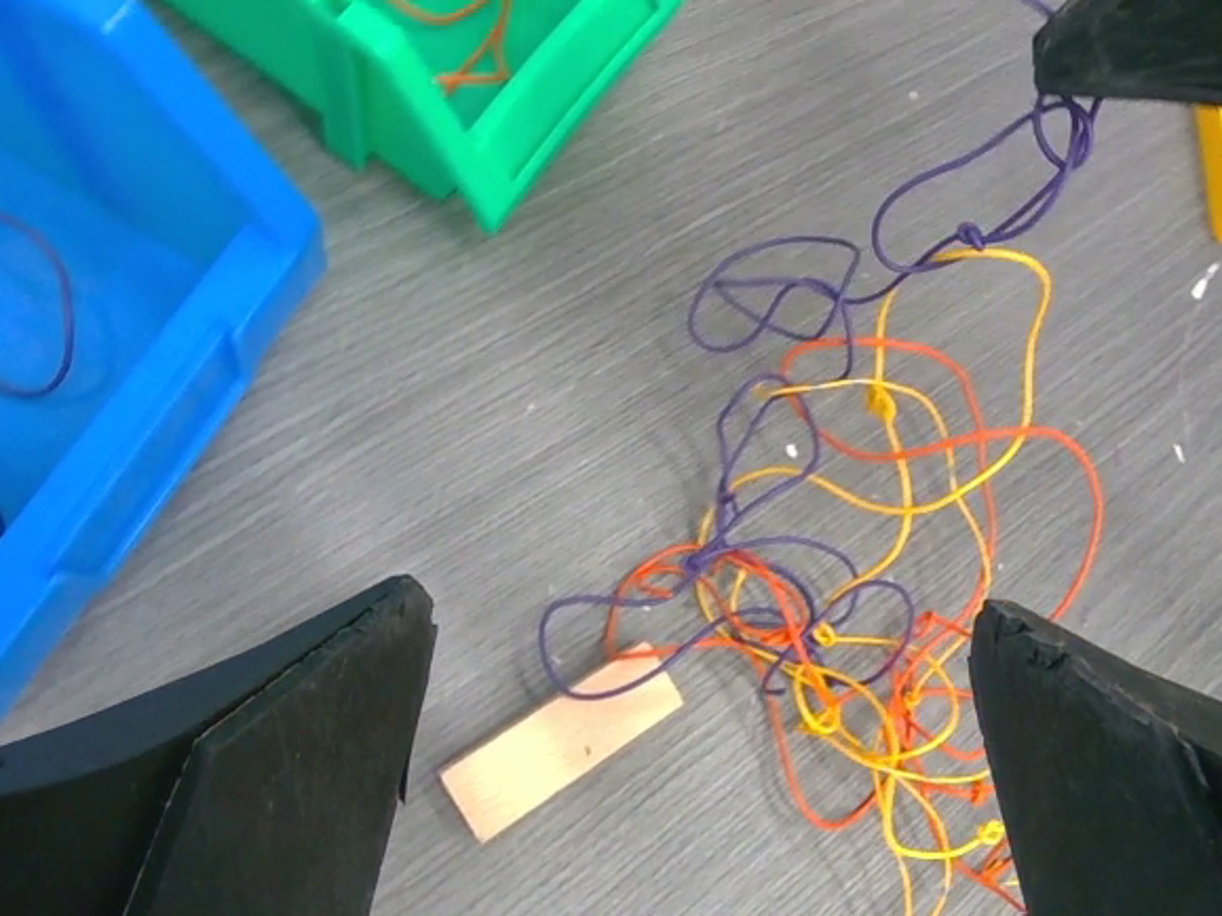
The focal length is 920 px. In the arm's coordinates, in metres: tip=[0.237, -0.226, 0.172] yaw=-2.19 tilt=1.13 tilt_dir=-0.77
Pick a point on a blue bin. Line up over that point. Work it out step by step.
Blue bin: pixel (55, 155)
Going straight down, the gripper lands at: (553, 667)
Gap right in the picture ≈ -0.151 m
Gap up in the picture ≈ 0.137 m
Picture right, in the arm's axes = (cos(yaw), sin(yaw)) = (cos(-2.19), sin(-2.19)) = (-0.580, -0.814)
Picture up, in the arm's axes = (-sin(yaw), cos(yaw)) = (0.814, -0.580)
Move = gap right × picture right + gap up × picture up = -0.151 × (-0.580, -0.814) + 0.137 × (0.814, -0.580) = (0.199, 0.043) m
Goal = tip + move = (0.237, -0.226) + (0.199, 0.043) = (0.436, -0.183) m
Distance to move = √(0.199² + 0.043²) = 0.204 m
Already lined up (within 0.02 m)? 0.204 ≥ 0.02, so no
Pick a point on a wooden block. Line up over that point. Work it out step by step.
Wooden block: pixel (570, 735)
Going straight down, the gripper lands at: (553, 667)
Gap right in the picture ≈ 0.004 m
Gap up in the picture ≈ -0.022 m
Picture right, in the arm's axes = (cos(yaw), sin(yaw)) = (cos(-2.19), sin(-2.19)) = (-0.580, -0.814)
Picture up, in the arm's axes = (-sin(yaw), cos(yaw)) = (0.814, -0.580)
Move = gap right × picture right + gap up × picture up = 0.004 × (-0.580, -0.814) + (-0.022) × (0.814, -0.580) = (-0.020, 0.010) m
Goal = tip + move = (0.237, -0.226) + (-0.020, 0.010) = (0.217, -0.216) m
Distance to move = √((-0.020)² + 0.010²) = 0.022 m
Already lined up (within 0.02 m)? 0.022 ≥ 0.02, so no
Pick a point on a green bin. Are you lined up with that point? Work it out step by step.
Green bin: pixel (471, 140)
Going straight down, the gripper lands at: (553, 667)
Gap right in the picture ≈ -0.039 m
Gap up in the picture ≈ 0.150 m
Picture right, in the arm's axes = (cos(yaw), sin(yaw)) = (cos(-2.19), sin(-2.19)) = (-0.580, -0.814)
Picture up, in the arm's axes = (-sin(yaw), cos(yaw)) = (0.814, -0.580)
Move = gap right × picture right + gap up × picture up = -0.039 × (-0.580, -0.814) + 0.150 × (0.814, -0.580) = (0.145, -0.055) m
Goal = tip + move = (0.237, -0.226) + (0.145, -0.055) = (0.382, -0.281) m
Distance to move = √(0.145² + (-0.055)²) = 0.155 m
Lined up (within 0.02 m)? 0.155 ≥ 0.02, so no
